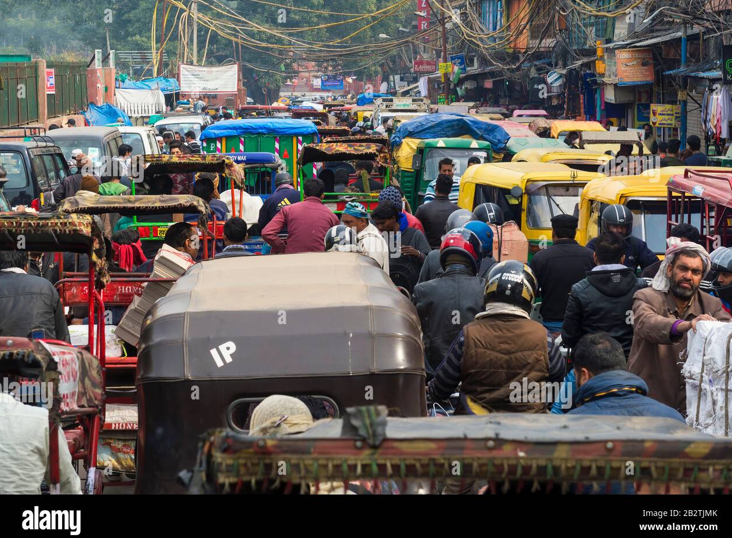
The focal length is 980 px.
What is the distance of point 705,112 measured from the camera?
70.2 feet

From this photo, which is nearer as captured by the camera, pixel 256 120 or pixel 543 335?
pixel 543 335

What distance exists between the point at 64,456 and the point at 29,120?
3171cm

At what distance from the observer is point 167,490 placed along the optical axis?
15.9 feet

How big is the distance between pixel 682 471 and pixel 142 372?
3072 mm

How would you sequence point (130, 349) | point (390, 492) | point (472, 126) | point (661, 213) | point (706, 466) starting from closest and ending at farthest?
point (706, 466)
point (390, 492)
point (130, 349)
point (661, 213)
point (472, 126)

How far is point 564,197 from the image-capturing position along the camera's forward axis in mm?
12015

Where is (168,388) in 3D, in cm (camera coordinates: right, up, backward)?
(-98, -60, -488)

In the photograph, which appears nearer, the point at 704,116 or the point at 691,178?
the point at 691,178

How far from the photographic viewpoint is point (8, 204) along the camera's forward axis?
535 inches

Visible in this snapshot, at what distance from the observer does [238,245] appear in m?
9.11

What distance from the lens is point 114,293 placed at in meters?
8.48

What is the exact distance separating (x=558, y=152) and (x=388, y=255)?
25.7ft

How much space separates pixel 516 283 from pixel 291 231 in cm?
510

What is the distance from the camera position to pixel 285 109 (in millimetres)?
44052

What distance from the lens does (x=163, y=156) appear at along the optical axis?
529 inches

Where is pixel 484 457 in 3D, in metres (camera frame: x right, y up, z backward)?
(0.33, -0.53, -2.73)

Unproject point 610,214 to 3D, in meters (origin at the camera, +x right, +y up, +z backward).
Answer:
(2.14, 0.48, -8.55)

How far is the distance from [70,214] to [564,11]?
2834 cm

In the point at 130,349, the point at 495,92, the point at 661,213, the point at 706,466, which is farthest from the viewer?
the point at 495,92

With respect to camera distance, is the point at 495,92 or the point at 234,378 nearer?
the point at 234,378

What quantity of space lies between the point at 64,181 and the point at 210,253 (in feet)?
12.7

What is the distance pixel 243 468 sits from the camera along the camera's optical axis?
2681 millimetres
